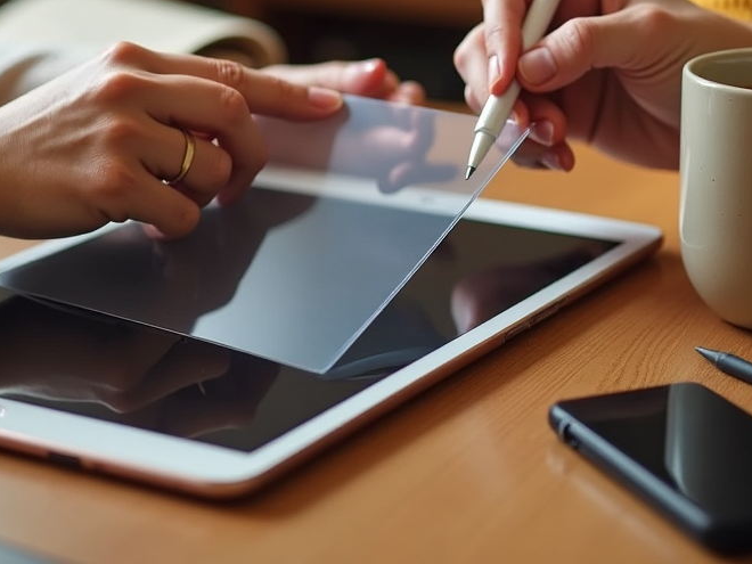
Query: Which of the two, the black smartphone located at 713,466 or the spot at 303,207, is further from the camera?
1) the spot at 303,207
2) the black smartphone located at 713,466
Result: 1
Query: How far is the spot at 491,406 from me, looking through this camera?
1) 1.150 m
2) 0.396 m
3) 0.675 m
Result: 3
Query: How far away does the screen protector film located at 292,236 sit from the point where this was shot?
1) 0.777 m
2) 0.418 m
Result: 1
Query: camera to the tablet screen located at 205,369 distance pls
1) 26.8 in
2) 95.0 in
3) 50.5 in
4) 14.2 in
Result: 1
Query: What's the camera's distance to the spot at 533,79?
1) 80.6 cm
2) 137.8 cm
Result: 1
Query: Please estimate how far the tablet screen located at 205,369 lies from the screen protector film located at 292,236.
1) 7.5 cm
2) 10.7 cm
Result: 2
